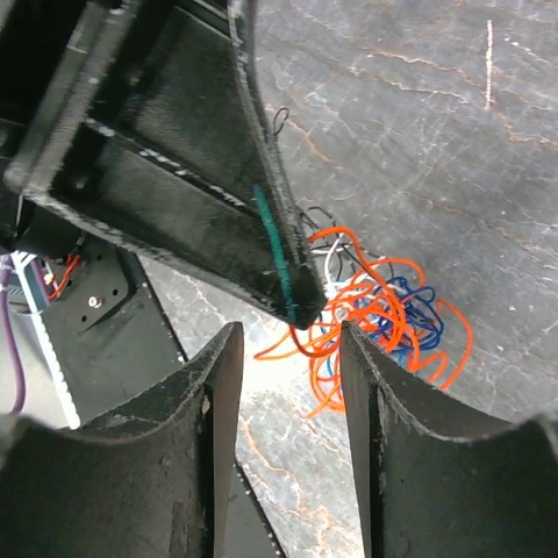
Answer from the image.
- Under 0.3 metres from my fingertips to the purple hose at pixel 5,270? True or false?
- False
